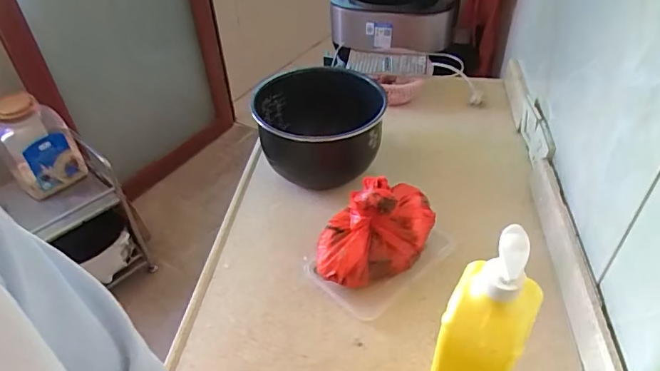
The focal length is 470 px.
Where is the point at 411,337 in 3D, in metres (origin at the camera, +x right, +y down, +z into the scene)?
(0.109, 0.203, 0.628)

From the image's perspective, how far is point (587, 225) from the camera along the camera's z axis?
26.05 inches

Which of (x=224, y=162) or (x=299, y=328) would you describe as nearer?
(x=299, y=328)

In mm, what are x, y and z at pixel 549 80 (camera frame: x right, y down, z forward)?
(508, -242, 1094)

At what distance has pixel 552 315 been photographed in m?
0.670

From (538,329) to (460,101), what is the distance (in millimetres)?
546

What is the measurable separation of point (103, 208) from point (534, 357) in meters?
1.374

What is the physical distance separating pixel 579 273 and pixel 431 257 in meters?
0.200

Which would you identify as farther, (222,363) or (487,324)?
(222,363)

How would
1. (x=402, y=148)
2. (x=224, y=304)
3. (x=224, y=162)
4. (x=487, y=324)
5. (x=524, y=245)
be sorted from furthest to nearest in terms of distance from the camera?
(x=224, y=162) → (x=402, y=148) → (x=224, y=304) → (x=487, y=324) → (x=524, y=245)

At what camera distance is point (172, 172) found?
2075mm

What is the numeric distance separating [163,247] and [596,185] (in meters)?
1.590

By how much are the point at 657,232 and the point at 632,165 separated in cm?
9.3

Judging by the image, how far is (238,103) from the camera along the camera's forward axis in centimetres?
242.4

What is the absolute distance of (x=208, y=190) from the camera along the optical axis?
193.6 cm

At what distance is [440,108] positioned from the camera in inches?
39.91

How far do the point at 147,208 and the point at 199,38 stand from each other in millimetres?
848

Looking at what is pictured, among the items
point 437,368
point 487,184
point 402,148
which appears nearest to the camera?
point 437,368

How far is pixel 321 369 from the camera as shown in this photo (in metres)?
0.607

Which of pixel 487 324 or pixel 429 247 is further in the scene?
pixel 429 247

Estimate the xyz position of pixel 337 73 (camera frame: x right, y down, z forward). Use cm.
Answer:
(1.4, -20.8, 87.3)

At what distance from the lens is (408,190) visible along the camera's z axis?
732mm

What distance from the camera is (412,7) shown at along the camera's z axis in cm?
115.4
